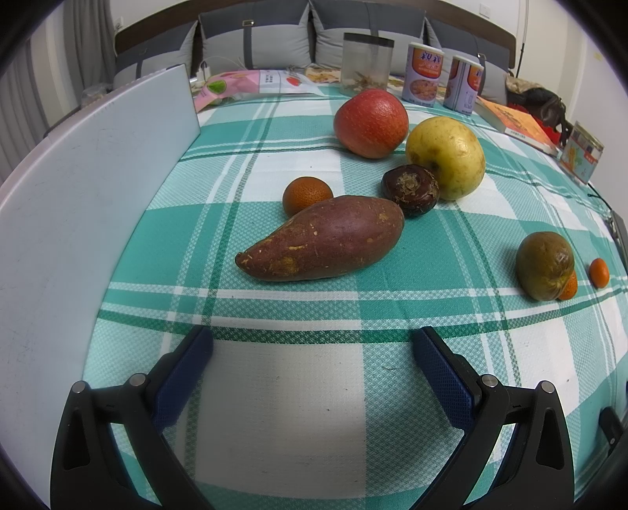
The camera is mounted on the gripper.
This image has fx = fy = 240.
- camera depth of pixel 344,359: 105 mm.
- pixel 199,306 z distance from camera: 121 mm.
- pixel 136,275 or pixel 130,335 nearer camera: Pixel 130,335.
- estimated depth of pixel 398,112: 166 mm.
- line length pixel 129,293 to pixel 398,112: 244 mm.
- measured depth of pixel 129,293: 124 mm.
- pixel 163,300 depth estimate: 122 mm.
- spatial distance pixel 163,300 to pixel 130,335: 31 mm.
